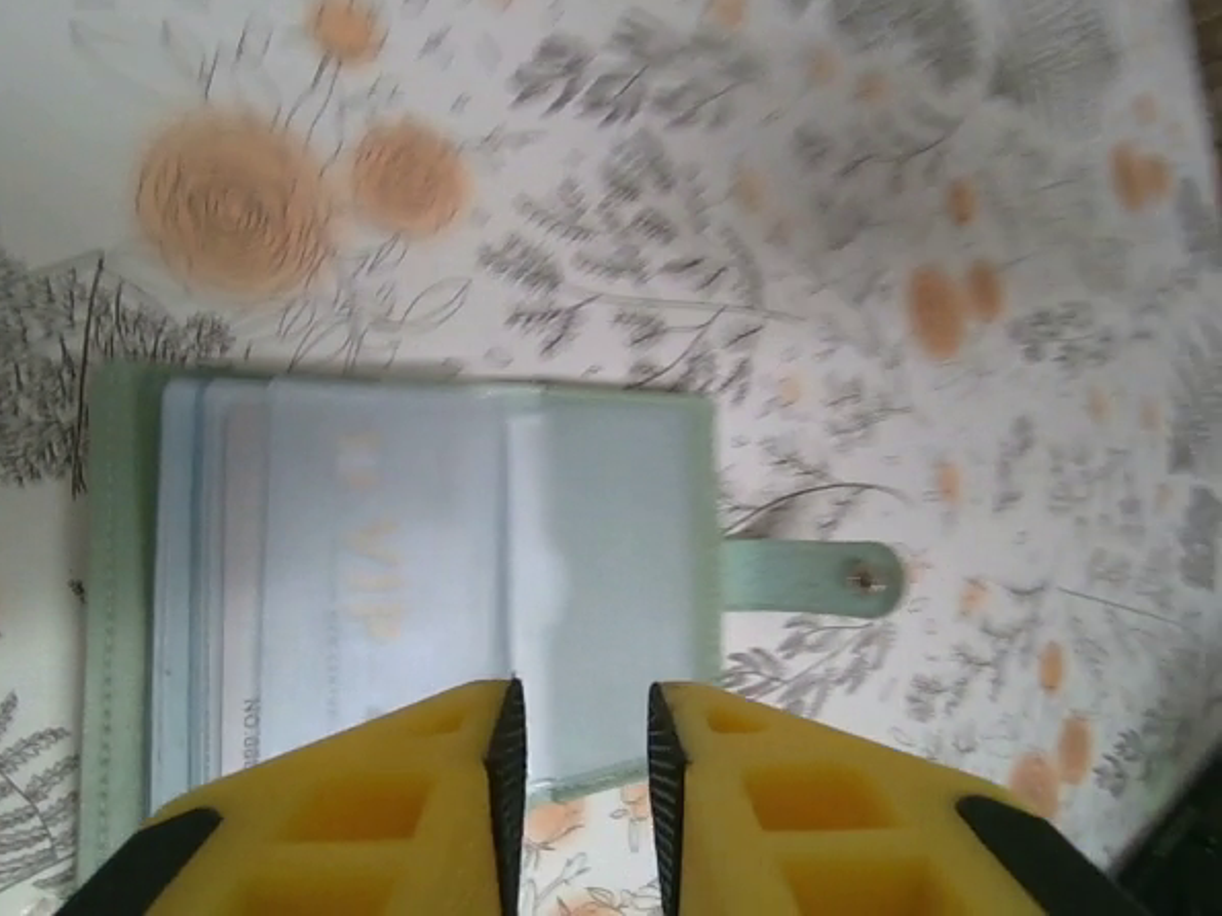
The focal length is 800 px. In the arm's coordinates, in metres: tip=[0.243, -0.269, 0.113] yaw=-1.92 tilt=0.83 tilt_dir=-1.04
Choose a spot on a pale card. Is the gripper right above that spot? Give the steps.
Pale card: pixel (352, 588)
Spot straight below the gripper: (341, 644)
Error right in the picture ≈ 0.001 m
Error up in the picture ≈ 0.011 m
Picture right, in the arm's axes = (cos(yaw), sin(yaw)) = (cos(-1.92), sin(-1.92)) = (-0.342, -0.940)
Picture up, in the arm's axes = (-sin(yaw), cos(yaw)) = (0.940, -0.342)
Move = error right · picture right + error up · picture up = 0.001 · (-0.342, -0.940) + 0.011 · (0.940, -0.342) = (0.010, -0.005) m
Goal = tip + move = (0.243, -0.269) + (0.010, -0.005) = (0.253, -0.274) m
Distance to move = √(0.010² + (-0.005)²) = 0.011 m
Lined up (within 0.02 m)? 0.011 < 0.02, so yes
